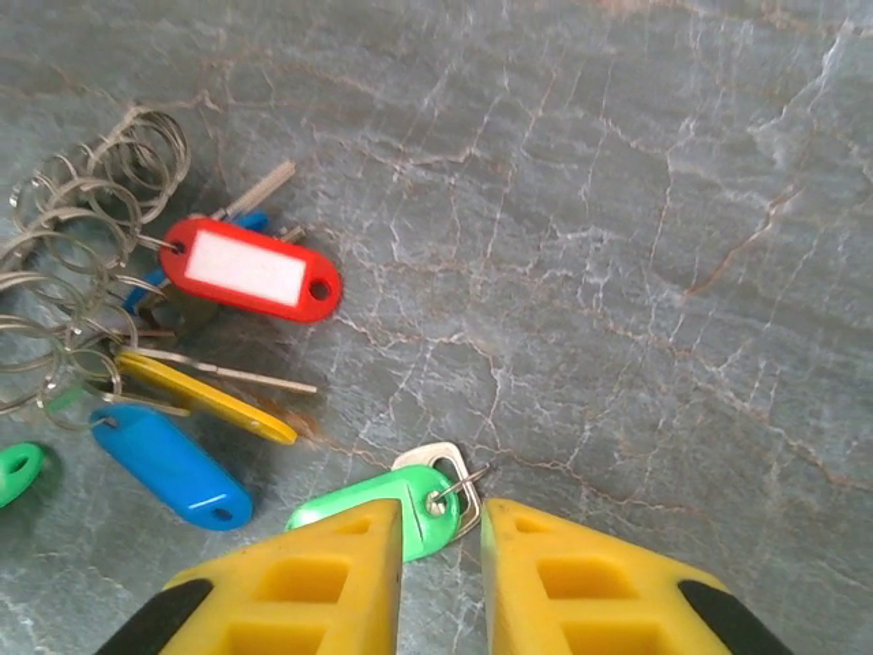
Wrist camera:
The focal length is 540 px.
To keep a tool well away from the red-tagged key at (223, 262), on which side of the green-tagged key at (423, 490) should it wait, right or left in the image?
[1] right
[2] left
[1] right
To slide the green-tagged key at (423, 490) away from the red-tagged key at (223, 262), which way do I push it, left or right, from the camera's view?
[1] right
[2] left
[1] right
